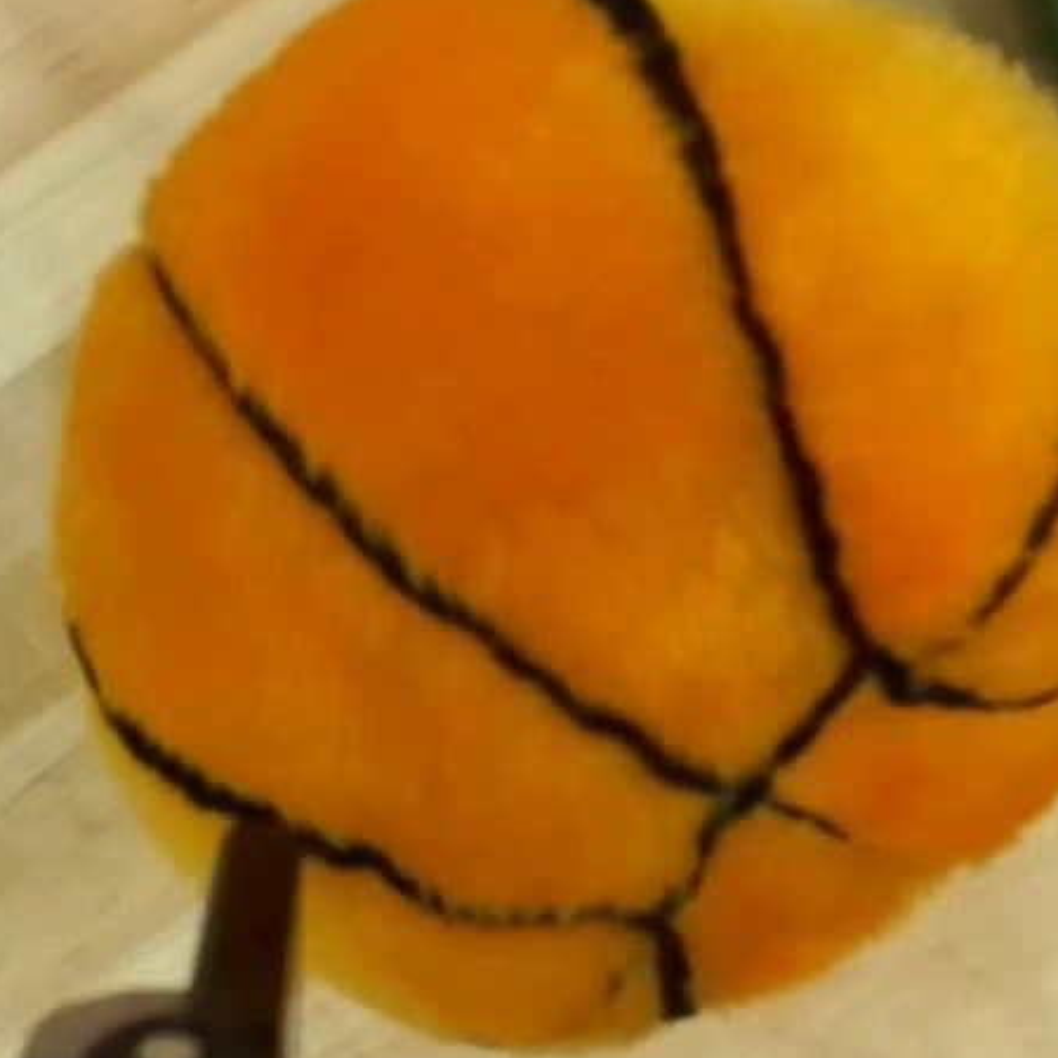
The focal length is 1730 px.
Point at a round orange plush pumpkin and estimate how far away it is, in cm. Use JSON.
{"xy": [496, 444], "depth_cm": 16.0}
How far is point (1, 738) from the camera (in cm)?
31.0
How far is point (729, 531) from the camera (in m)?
0.160
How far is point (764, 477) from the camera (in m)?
0.159
